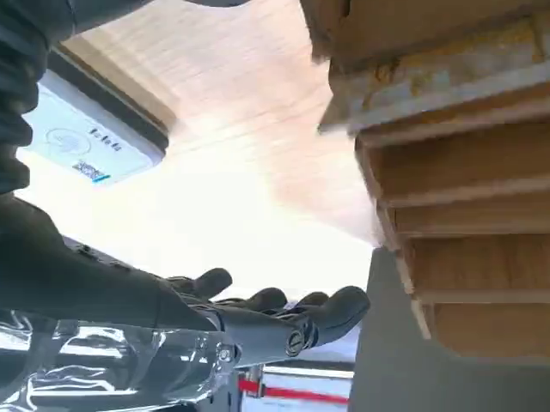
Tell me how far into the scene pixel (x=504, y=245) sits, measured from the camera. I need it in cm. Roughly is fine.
15 centimeters
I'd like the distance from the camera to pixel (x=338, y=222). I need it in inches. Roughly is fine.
15 inches
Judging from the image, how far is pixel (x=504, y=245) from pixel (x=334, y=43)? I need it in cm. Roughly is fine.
11 centimeters
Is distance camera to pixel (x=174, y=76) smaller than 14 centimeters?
no
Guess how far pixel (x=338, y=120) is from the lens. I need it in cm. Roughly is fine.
8 centimeters
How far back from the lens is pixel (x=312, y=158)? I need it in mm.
291 millimeters
